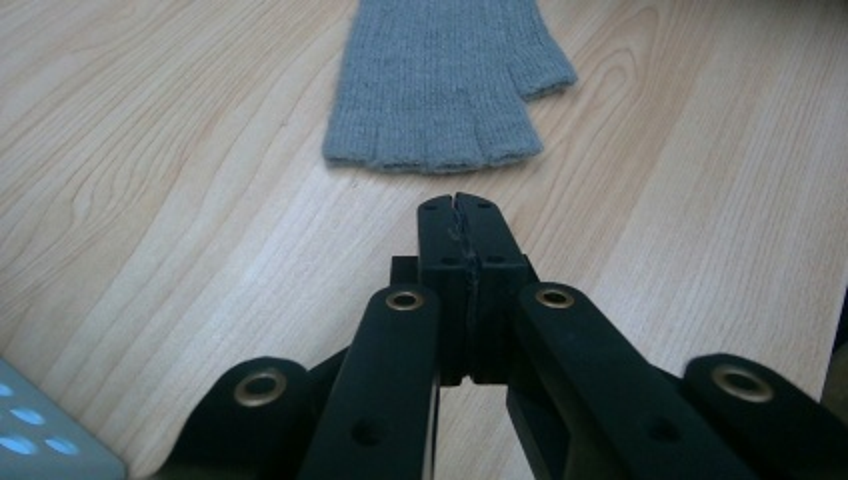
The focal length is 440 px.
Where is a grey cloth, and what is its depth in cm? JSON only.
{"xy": [447, 63], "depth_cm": 20.3}
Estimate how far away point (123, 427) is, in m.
0.146
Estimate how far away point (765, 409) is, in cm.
5.5
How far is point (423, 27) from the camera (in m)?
0.217
